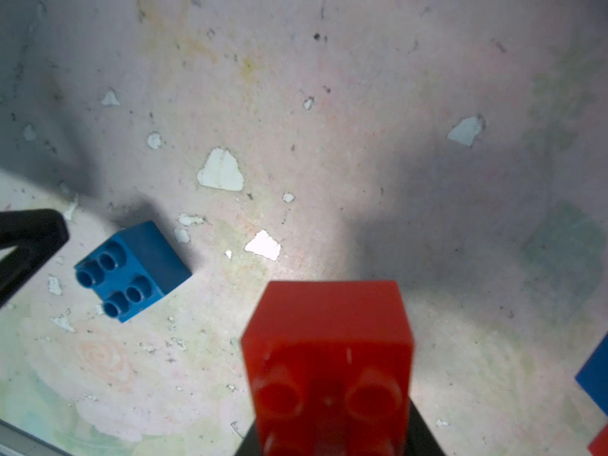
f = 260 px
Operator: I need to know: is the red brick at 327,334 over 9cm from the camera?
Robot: No
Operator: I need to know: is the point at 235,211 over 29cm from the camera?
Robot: No
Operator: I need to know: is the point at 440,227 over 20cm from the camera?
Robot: No
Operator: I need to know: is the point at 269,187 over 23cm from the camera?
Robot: No
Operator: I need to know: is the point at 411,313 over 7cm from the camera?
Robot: Yes
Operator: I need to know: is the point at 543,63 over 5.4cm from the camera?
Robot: Yes
